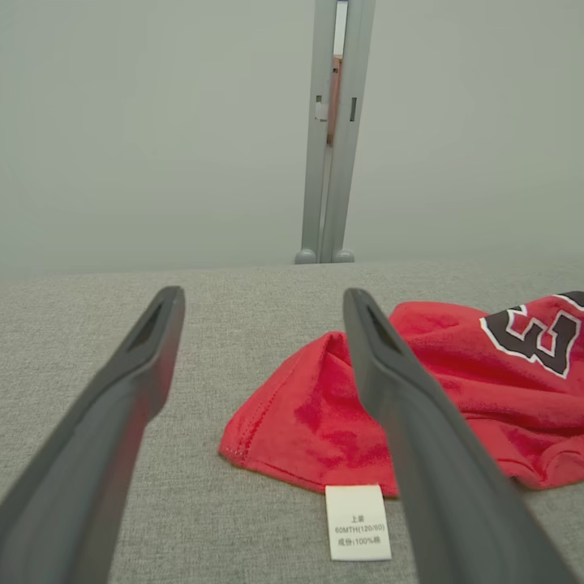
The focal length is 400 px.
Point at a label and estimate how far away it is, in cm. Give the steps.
Pixel: (358, 524)
Endpoints: (327, 525), (386, 520)
Apparent span = √((386 - 327)² + (525 - 520)²) = 59 px
True span ≈ 2.6 cm
Depth = focal length × true span / apparent span = 400 × 2.6 / 59 = 17.6 cm
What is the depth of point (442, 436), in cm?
6.8
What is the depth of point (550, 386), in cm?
22.4
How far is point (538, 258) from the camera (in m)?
0.44
